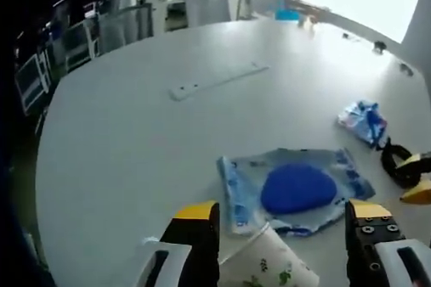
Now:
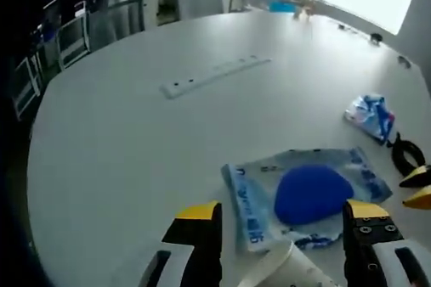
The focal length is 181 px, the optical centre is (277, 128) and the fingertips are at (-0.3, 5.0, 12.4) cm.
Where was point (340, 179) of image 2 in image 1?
[324, 177]
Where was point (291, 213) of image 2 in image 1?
[275, 204]
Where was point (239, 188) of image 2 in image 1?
[230, 178]
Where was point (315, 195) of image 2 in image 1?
[299, 190]
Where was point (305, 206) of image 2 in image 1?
[289, 199]
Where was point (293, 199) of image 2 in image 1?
[279, 193]
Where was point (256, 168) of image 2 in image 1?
[246, 163]
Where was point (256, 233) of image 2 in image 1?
[242, 218]
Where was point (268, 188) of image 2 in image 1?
[256, 180]
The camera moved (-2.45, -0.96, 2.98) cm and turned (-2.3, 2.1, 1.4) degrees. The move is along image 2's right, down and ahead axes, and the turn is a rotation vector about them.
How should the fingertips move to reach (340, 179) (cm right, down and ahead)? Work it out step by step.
Match in image 1: (324, 177)
Lens distortion: too large to triangulate
Depth ≈ 23.4 cm
Right of the camera ≈ 8.7 cm
Down from the camera ≈ 7.1 cm
From the fingertips = (right, down, depth) − fingertips = (8.7, 7.1, 23.4) − (-0.3, 5.0, 12.4) = (9.0, 2.1, 11.0) cm
Is that point where the fingertips would close? no
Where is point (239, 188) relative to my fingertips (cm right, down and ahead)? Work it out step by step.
Match in image 1: (230, 178)
Lens distortion: small
Corrected for the turn = (230, 178) rotated by (2.3, -2.1, -1.4) degrees = (225, 172)
Shift in y = 172 − 188 = -16 px
Pixels from centre = 172 − 128 = 44 px
Depth = (focal length × move down − pixels from centre × move ahead) ÷ shift = (181 × (-0.96) − 44 × 2.98) ÷ (-16) = (-173.76 − 131.12) ÷ (-16) = -304.88 ÷ (-16) = 19.1 cm
Right of the camera ≈ -4.3 cm
Down from the camera ≈ 6.7 cm
From the fingertips = (right, down, depth) − fingertips = (-4.3, 6.7, 19.1) − (-0.3, 5.0, 12.4) = (-4.0, 1.7, 6.7) cm
Is that point where the fingertips would close? no
